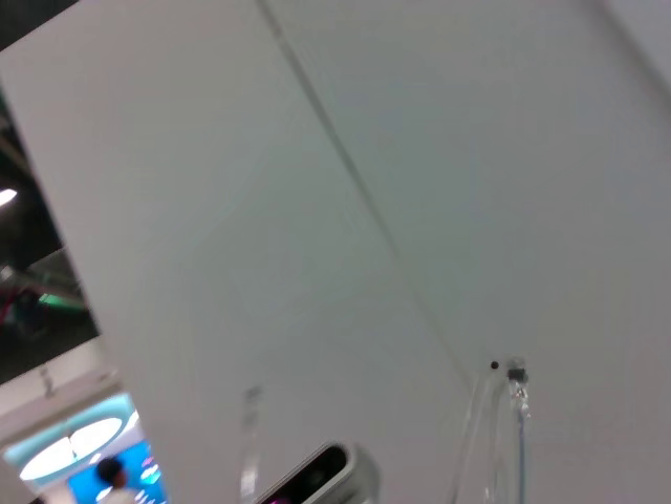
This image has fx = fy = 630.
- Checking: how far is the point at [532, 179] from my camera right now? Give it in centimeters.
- 72.3 cm.
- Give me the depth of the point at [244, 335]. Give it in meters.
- 0.762 m.
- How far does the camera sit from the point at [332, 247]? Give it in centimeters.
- 75.7 cm.
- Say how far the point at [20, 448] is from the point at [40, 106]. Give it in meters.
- 4.265 m.
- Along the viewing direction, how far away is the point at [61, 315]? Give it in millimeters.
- 3915 mm.
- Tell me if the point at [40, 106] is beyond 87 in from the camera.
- Nope.
